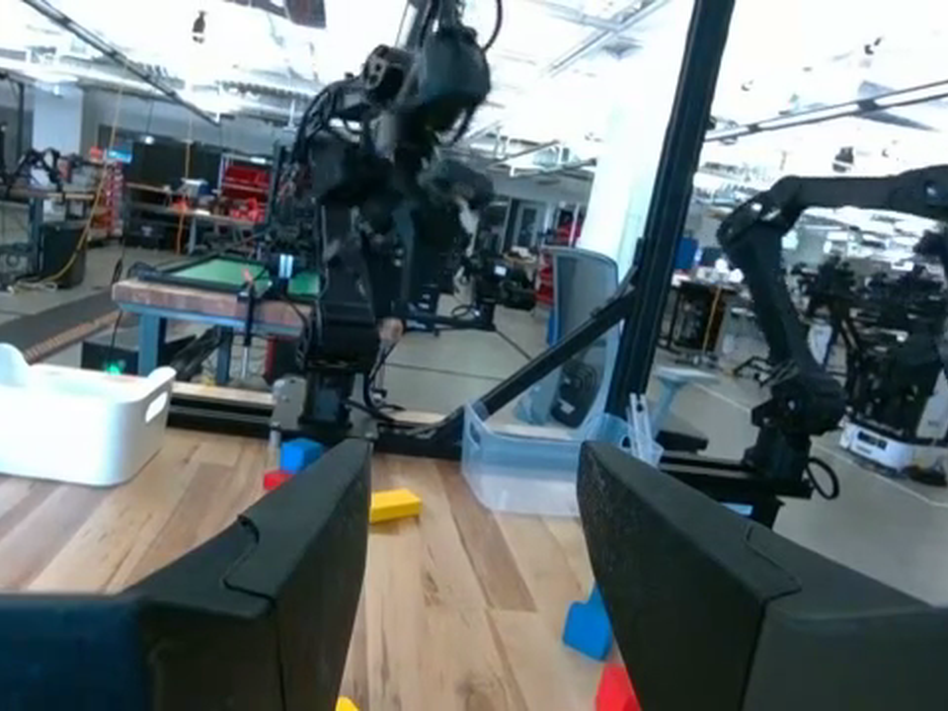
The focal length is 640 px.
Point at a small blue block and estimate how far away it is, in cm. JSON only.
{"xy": [587, 629], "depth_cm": 43.6}
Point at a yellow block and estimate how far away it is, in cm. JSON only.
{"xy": [394, 504], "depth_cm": 58.6}
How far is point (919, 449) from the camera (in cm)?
387.6
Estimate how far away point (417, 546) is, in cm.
54.7
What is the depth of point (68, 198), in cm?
454.4
